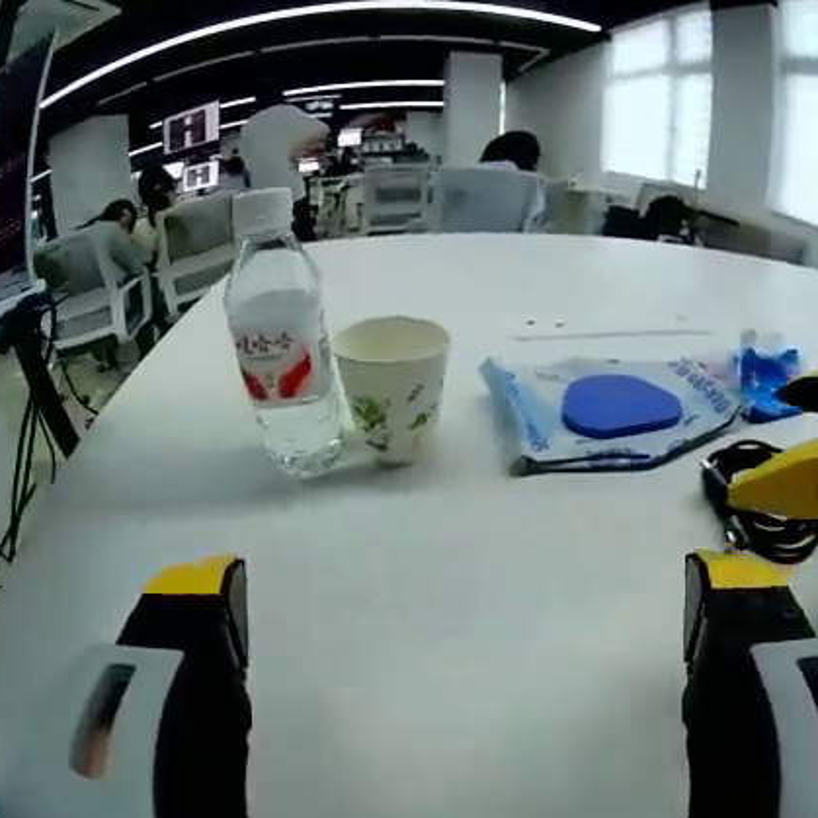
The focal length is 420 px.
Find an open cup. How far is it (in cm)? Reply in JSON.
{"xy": [391, 387], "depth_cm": 23.0}
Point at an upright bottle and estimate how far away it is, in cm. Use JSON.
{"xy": [280, 354], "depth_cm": 20.4}
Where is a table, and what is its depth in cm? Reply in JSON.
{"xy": [432, 571], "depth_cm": 20.0}
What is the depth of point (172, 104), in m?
3.602
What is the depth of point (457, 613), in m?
0.178
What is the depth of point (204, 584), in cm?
8.0
